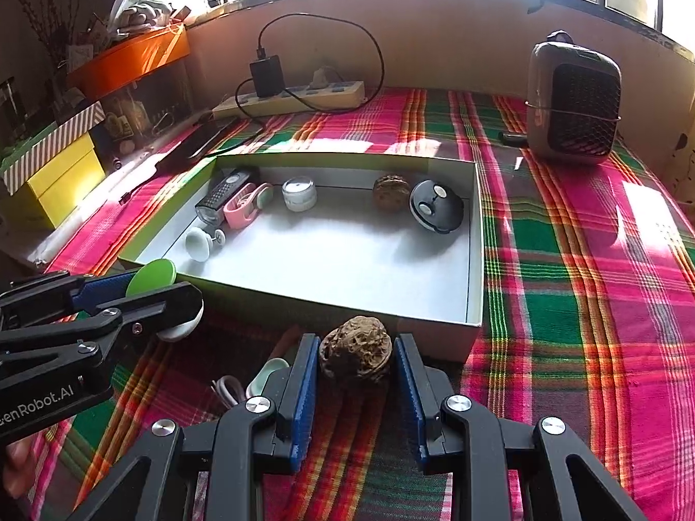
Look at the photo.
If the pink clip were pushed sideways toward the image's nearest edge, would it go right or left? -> left
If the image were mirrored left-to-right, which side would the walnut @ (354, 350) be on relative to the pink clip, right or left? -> left
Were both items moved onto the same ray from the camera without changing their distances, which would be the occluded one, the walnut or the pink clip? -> the pink clip
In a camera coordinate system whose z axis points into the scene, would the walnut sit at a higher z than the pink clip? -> no
